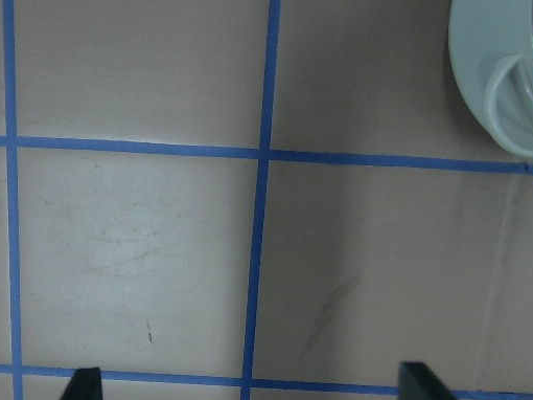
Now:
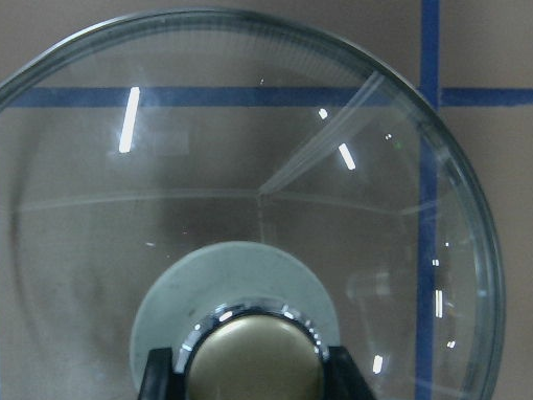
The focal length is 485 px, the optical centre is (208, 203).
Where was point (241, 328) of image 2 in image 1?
out of view
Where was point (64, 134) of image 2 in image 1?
out of view
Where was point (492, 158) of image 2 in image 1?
out of view
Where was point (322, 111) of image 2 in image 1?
out of view
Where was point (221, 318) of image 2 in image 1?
out of view
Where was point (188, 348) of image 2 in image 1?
out of view
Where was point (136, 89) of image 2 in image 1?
out of view
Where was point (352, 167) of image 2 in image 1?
out of view
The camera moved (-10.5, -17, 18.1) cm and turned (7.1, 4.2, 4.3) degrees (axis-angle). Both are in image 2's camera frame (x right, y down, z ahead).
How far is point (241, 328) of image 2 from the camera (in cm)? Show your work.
In image 1: out of view, so can't triangulate
Depth ≈ 14.2 cm
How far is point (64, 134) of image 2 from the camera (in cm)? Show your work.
In image 1: out of view, so can't triangulate
Depth ≈ 23.7 cm
